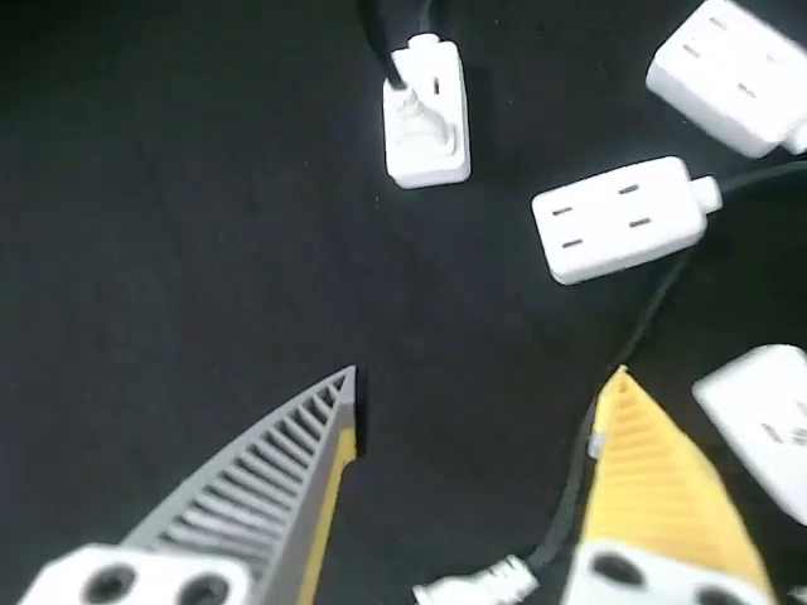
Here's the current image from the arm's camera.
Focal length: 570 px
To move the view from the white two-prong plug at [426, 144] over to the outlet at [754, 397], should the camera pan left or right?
right
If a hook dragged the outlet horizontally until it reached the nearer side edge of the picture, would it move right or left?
right
